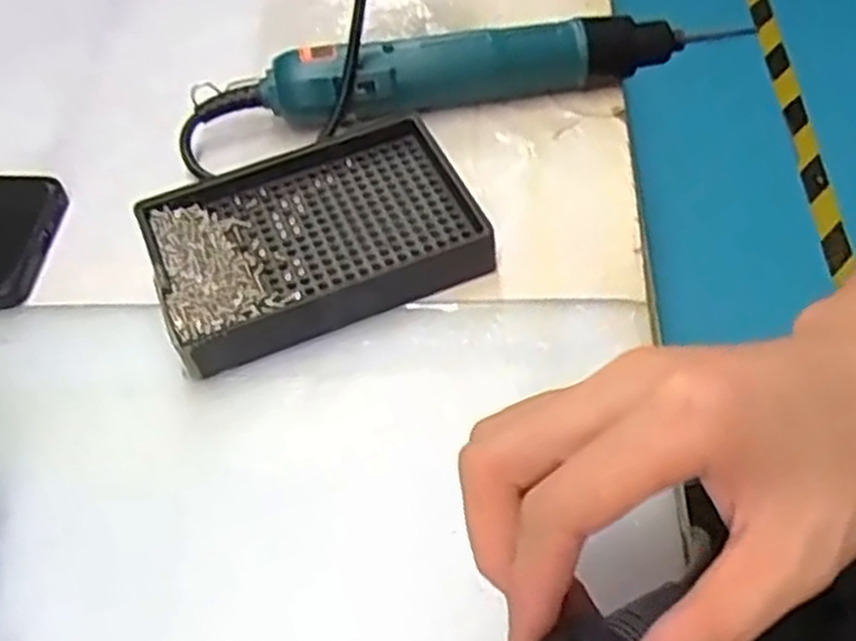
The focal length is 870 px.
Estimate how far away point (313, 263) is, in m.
0.38
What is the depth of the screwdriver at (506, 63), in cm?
43.9
